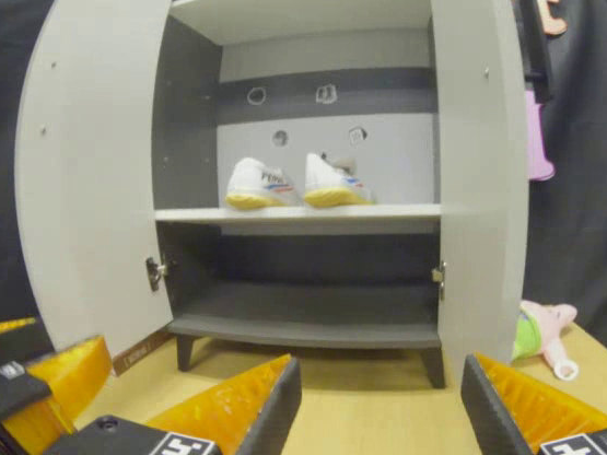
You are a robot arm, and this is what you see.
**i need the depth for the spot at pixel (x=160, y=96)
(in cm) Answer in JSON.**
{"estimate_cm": 56.2}

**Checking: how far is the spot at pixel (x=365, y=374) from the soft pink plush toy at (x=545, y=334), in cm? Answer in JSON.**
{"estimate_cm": 34.6}

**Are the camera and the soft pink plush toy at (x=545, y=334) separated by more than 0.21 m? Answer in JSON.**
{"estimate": true}

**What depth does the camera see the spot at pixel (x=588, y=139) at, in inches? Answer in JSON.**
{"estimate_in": 30.0}

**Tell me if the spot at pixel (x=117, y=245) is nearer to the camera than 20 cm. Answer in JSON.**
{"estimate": false}

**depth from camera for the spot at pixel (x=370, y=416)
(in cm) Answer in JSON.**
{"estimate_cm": 43.9}

